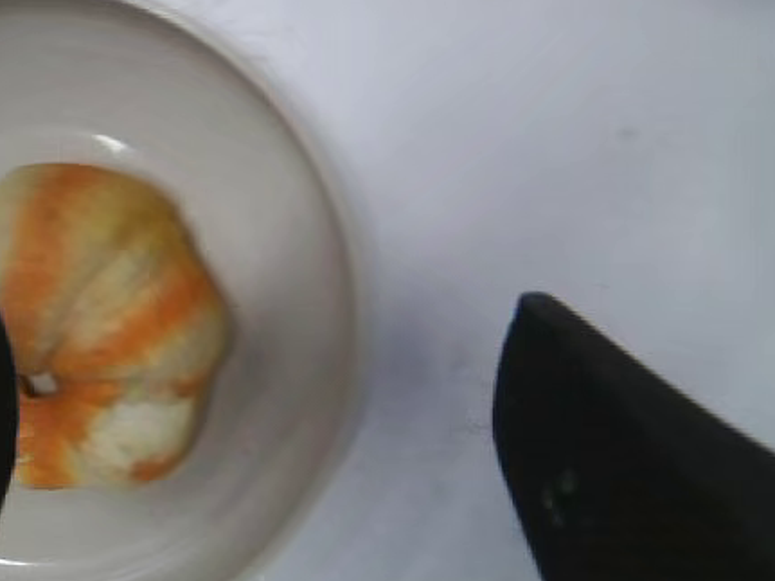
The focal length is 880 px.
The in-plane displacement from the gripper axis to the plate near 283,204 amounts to 10 millimetres right and 48 millimetres down.
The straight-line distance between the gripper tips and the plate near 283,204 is 163 millimetres.
